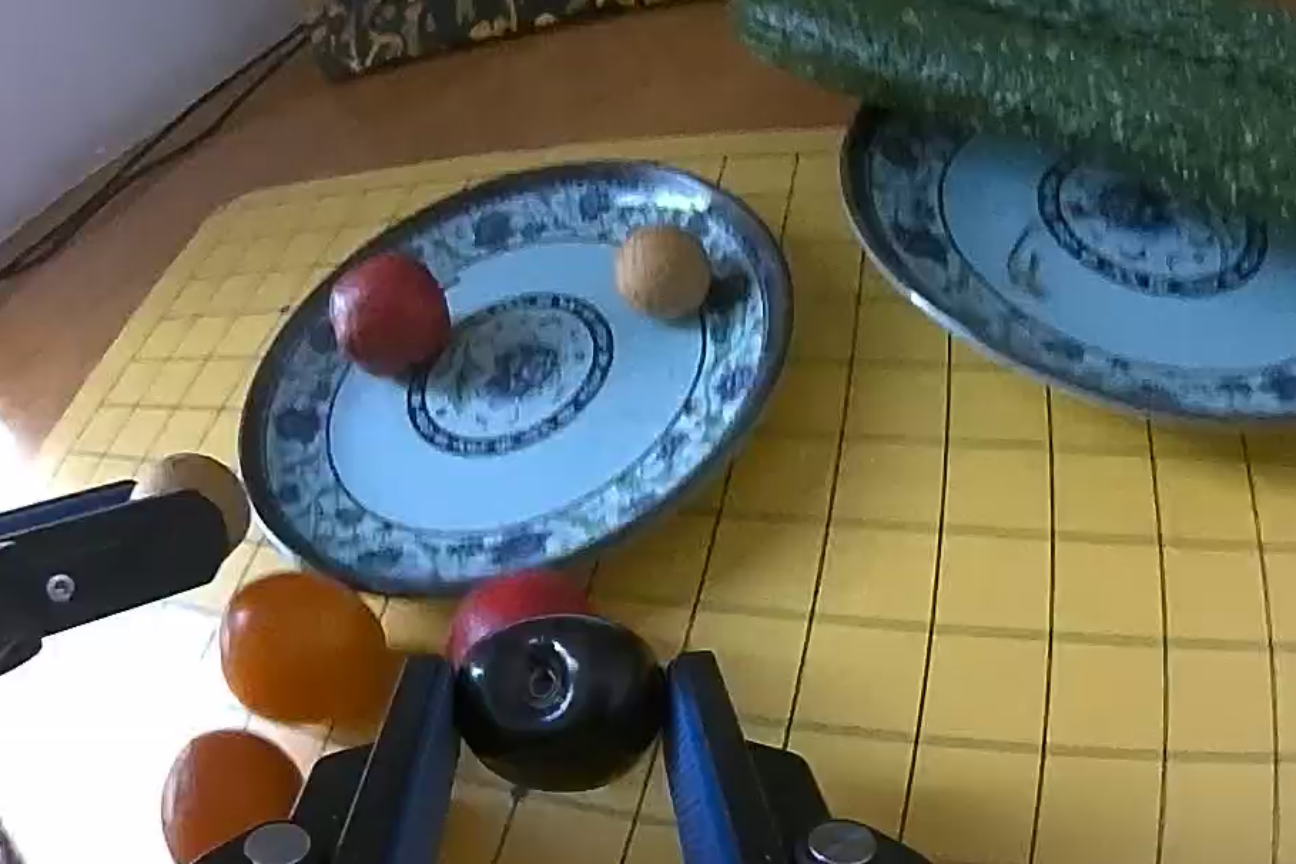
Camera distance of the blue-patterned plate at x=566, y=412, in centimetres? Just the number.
21.1

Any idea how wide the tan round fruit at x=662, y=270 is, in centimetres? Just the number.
2.3

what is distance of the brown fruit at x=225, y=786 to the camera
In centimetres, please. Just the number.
14.4

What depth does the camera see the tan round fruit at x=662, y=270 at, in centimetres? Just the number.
20.7

